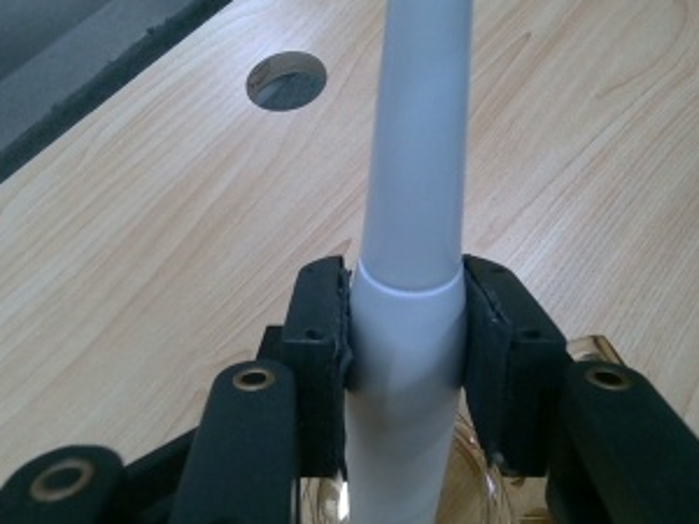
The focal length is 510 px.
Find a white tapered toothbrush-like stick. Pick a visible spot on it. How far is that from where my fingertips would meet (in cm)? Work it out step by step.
Where the fingertips would meet: pixel (393, 303), depth ~ 11.4 cm
White tapered toothbrush-like stick: pixel (406, 294), depth ~ 8.7 cm
Ahead = object depth - fingertip depth = 8.7 - 11.4 = -2.7 cm
Right of the fingertips ~ 0.0 cm
Down from the fingertips ~ -0.3 cm
Total distance = sqrt(ahead**2 + right**2 + down**2) = sqrt((-2.7)**2 + 0.0**2 + (-0.3)**2) = 2.7 cm
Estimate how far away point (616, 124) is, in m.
0.27
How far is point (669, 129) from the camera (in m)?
0.26
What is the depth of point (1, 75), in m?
1.24
